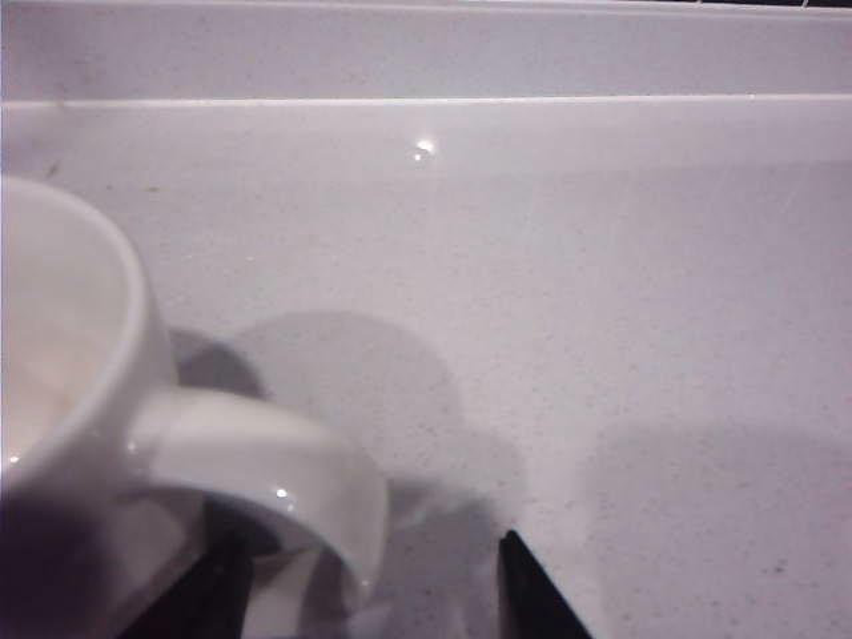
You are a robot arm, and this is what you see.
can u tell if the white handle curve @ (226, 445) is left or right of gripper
left

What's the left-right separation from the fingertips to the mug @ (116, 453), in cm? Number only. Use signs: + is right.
-3.6

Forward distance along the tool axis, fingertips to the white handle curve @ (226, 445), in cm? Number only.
0.6

